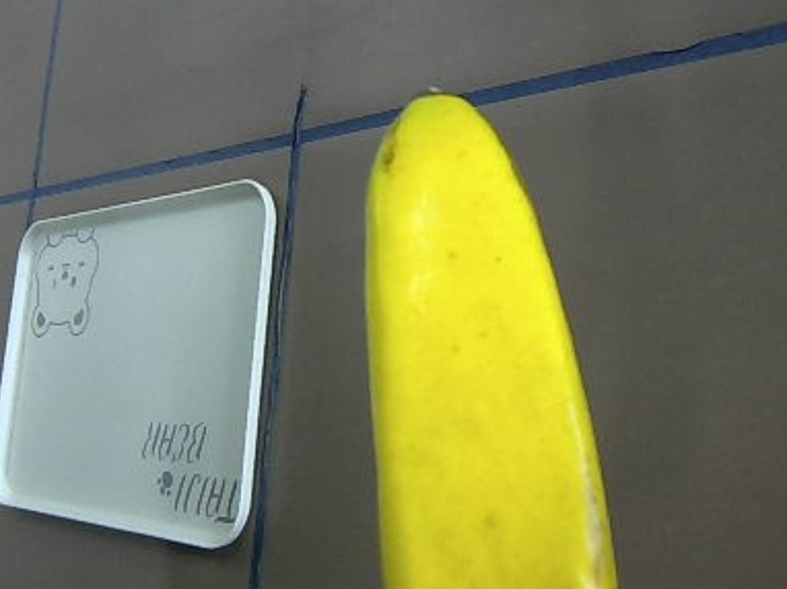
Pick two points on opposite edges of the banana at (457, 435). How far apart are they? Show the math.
Actual span ≈ 3.4 cm
Edges: (376, 442), (590, 425)
Span in the image = √((590 − 376)² + (442 − 425)²) = 215 px
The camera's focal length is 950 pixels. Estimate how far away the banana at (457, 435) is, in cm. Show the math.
Depth = focal length × actual span ÷ span in the image = 950 × 3.4 ÷ 215 = 15.0 cm
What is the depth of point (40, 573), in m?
0.834
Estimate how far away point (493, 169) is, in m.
0.172
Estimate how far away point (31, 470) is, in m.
0.865
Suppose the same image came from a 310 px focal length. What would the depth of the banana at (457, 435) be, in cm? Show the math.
Depth = focal length × actual span ÷ span in the image = 310 × 3.4 ÷ 215 = 4.9 cm
